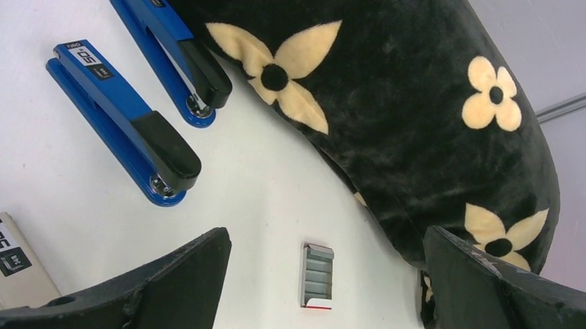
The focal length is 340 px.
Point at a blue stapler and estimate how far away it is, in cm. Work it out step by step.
Position in the image: (160, 160)
Edge pixels: (65, 43), (185, 192)
Span in pixels = √((185 - 65)² + (192 - 43)²) = 191 px
Real span ≈ 14.8 cm
Depth = focal length × real span / span in pixels = 340 × 14.8 / 191 = 26.3 cm
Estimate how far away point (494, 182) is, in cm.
41.7
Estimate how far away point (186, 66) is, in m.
0.32
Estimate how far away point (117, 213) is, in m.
0.28
